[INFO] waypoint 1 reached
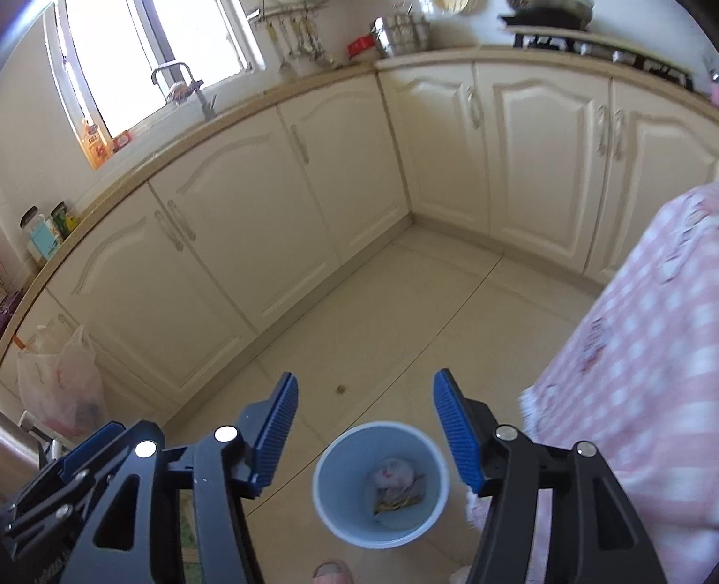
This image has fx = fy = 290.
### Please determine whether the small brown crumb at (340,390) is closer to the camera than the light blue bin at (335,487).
No.

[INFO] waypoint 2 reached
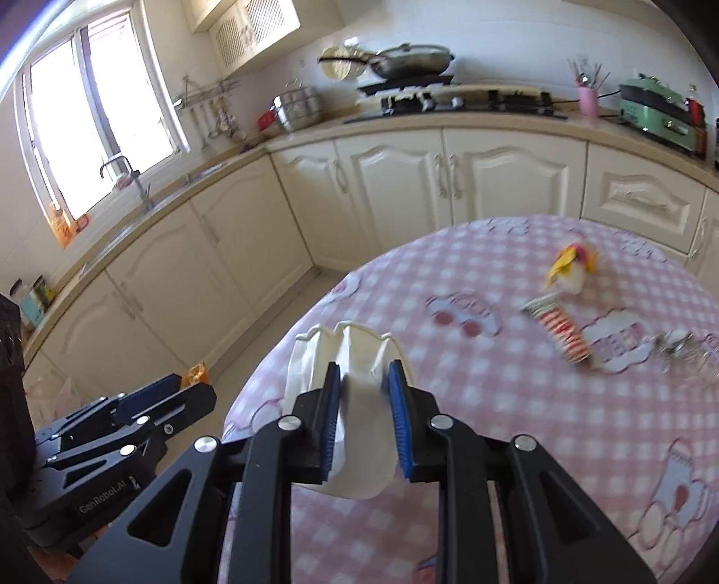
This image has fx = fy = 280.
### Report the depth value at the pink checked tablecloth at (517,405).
That's 156 millimeters.

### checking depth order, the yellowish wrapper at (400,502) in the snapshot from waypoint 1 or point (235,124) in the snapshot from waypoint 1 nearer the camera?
The yellowish wrapper at (400,502) in the snapshot from waypoint 1 is the nearer one.

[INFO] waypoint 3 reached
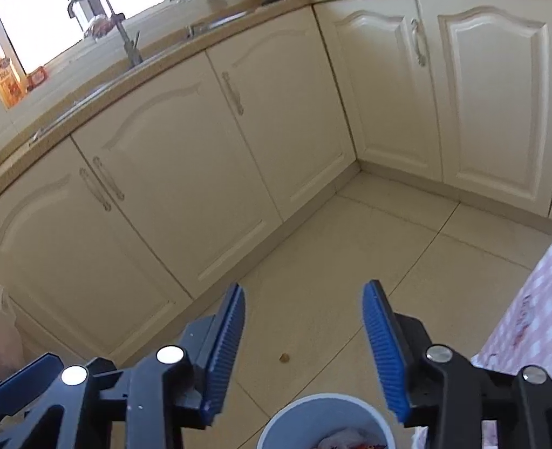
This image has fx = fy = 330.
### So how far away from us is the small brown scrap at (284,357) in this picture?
That's 929 millimeters.

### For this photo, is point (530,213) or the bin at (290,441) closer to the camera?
the bin at (290,441)

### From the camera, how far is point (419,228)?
I'd say 1088 millimeters.

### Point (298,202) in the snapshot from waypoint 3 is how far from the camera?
Point (298,202) in the snapshot from waypoint 3 sits about 1262 millimeters away.

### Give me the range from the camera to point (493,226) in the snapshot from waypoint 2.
The camera is 304 millimeters from point (493,226) in the snapshot from waypoint 2.

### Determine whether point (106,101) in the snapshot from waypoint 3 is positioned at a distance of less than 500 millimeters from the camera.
No.

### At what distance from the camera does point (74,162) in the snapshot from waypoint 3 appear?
It's roughly 723 millimeters from the lens.

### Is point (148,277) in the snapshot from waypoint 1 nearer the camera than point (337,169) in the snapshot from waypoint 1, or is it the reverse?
Point (148,277) in the snapshot from waypoint 1 is closest.

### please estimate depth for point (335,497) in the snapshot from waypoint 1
I'd estimate 488 millimeters.

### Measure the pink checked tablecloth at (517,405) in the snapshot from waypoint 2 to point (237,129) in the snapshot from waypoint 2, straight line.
~1935 millimeters

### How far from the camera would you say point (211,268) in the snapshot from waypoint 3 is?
About 1112 millimeters.

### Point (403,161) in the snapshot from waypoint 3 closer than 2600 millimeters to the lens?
Yes.

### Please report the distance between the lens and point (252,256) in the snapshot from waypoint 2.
Roughly 1211 millimeters.

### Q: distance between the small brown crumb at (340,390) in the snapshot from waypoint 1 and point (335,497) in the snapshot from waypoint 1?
Straight line: 406 millimeters.

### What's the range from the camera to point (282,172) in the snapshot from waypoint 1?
Around 838 millimeters.

